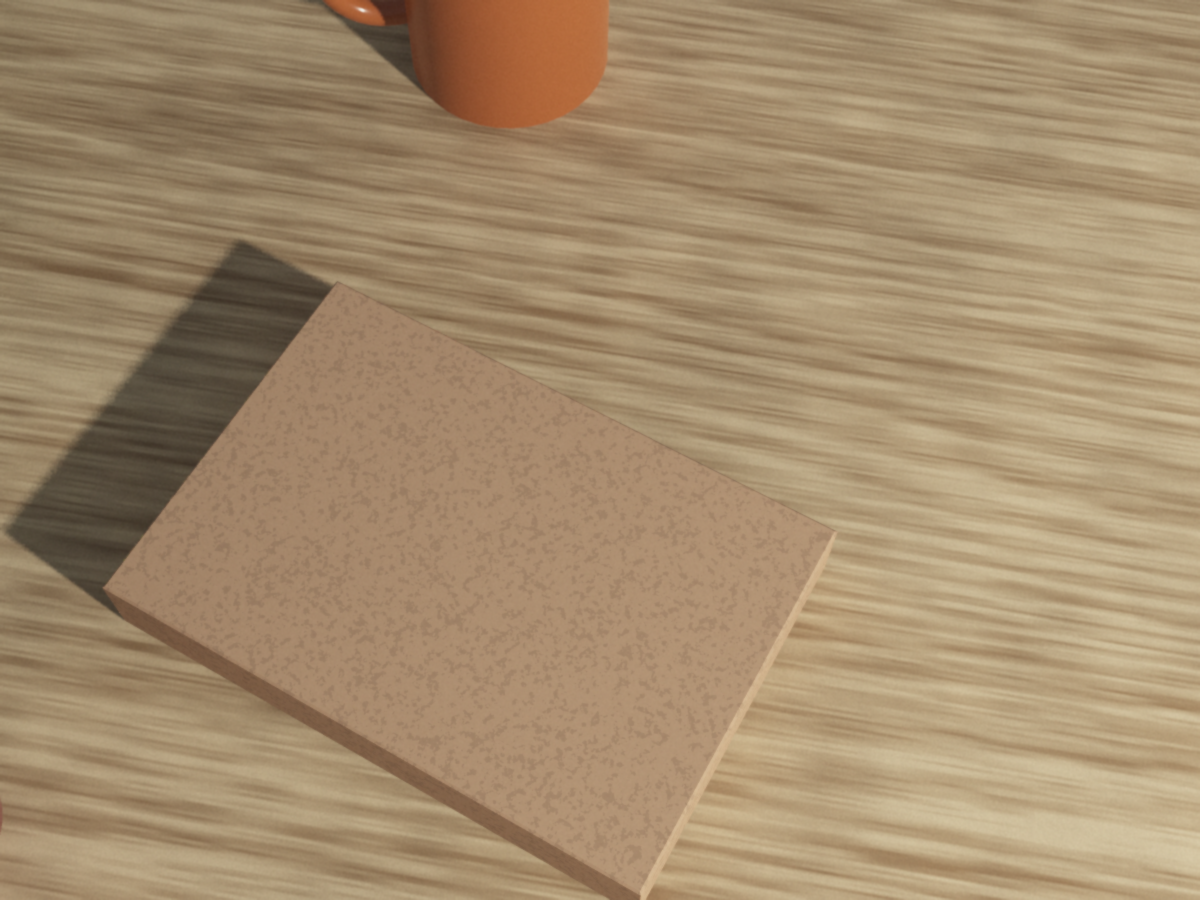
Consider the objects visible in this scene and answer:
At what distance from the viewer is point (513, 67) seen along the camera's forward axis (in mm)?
589

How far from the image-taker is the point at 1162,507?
549 millimetres

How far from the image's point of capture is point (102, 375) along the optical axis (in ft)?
1.86

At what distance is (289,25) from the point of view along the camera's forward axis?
2.108 feet

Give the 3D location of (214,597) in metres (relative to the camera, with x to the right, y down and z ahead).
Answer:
(-0.121, 0.046, 0.495)

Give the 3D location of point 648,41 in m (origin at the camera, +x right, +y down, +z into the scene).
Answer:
(0.020, -0.166, 0.642)

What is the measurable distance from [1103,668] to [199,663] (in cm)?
29.8

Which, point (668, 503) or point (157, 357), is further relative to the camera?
point (157, 357)

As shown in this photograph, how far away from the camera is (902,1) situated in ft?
2.15

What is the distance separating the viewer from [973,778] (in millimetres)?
504

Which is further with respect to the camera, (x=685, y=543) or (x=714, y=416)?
(x=714, y=416)

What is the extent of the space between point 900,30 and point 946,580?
0.799 feet

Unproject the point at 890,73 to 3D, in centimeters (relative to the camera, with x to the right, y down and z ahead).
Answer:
(11.7, -15.2, 63.6)

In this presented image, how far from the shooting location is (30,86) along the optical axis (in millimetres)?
626

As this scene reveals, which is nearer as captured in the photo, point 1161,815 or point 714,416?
point 1161,815

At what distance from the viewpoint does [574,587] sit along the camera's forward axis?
1.637 ft

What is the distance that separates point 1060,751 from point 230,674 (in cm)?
26.8

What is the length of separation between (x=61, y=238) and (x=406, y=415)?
0.17 m

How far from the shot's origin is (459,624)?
1.616ft

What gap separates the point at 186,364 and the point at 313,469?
0.09 meters

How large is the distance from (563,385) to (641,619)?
0.11m
